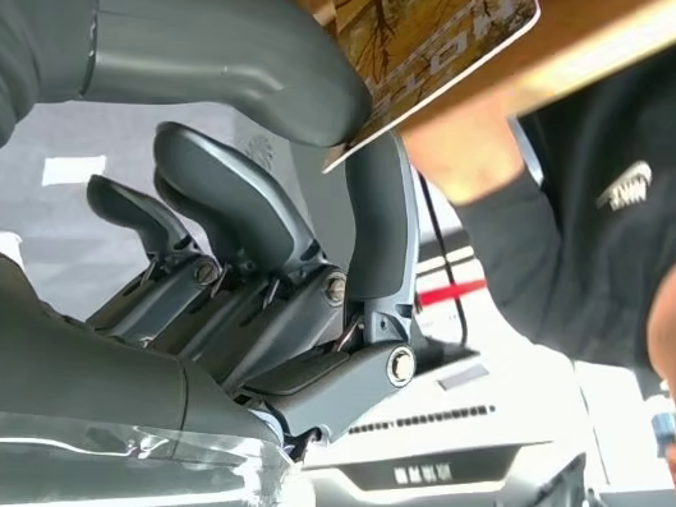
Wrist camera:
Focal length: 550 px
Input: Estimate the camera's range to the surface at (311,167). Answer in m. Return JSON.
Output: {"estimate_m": 1.091}
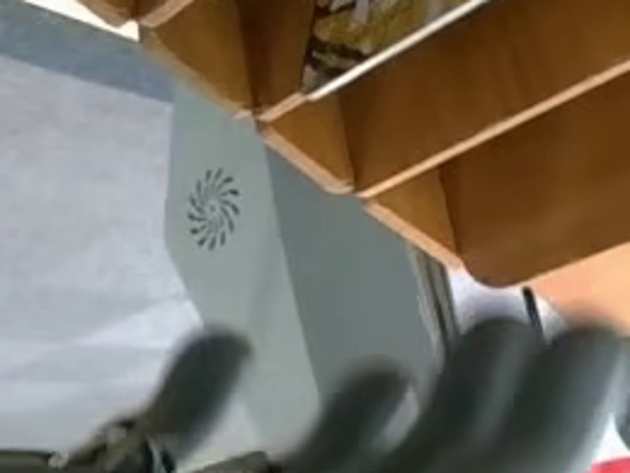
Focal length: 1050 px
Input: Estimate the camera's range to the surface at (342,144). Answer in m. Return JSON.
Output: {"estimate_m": 0.190}
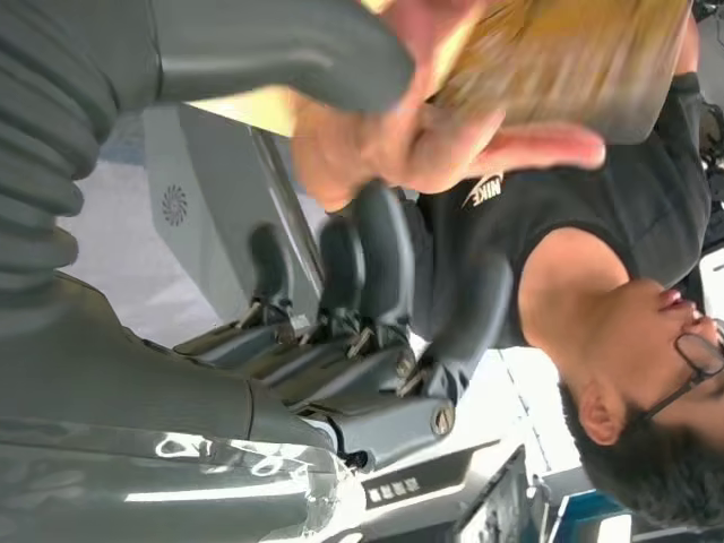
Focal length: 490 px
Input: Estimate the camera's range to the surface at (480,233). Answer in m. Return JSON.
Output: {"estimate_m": 0.607}
